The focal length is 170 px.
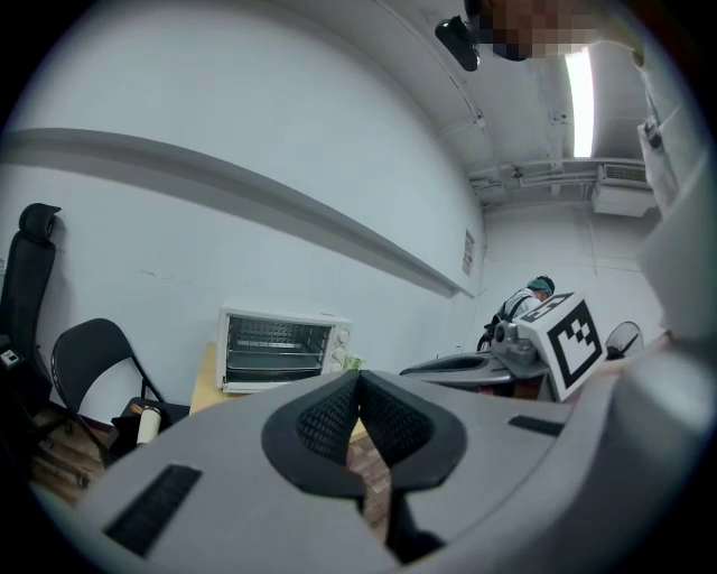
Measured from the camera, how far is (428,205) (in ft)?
4.45

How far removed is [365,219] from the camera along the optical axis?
0.93 meters

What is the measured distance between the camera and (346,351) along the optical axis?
60.9cm

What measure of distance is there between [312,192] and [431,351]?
2.11 m

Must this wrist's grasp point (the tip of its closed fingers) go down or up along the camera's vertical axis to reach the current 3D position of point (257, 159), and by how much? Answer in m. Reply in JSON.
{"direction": "up", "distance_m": 0.577}

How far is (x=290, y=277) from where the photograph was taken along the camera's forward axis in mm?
856

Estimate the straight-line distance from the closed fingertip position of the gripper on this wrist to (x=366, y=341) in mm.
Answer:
1194

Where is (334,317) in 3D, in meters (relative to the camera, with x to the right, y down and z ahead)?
(-0.088, 0.118, 0.605)

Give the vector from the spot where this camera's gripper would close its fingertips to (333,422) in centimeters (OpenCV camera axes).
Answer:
(-2.1, 1.7, -3.8)

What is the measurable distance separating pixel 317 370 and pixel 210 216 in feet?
2.66

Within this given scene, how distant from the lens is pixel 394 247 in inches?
46.03

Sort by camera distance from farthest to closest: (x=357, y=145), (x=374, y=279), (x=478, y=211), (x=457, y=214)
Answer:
(x=478, y=211) → (x=457, y=214) → (x=374, y=279) → (x=357, y=145)

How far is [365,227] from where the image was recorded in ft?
3.10

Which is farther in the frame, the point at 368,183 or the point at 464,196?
the point at 464,196

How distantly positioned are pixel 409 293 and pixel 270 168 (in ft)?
4.53

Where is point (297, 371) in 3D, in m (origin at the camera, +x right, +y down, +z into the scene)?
(-0.216, 0.305, 0.541)

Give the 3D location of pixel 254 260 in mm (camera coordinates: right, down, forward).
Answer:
(-501, -120, 738)

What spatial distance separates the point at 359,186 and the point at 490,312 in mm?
2792

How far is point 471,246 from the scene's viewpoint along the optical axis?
218.5 centimetres

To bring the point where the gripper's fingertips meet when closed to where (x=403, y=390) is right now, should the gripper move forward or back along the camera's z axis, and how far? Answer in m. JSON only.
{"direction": "back", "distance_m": 0.035}

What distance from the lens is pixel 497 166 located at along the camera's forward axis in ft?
5.38

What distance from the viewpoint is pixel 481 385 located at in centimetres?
10.8

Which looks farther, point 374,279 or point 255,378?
point 374,279

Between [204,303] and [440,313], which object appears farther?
[440,313]

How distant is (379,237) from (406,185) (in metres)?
0.51

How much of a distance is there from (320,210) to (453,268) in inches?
62.28

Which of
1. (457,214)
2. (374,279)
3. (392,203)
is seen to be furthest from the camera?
(457,214)
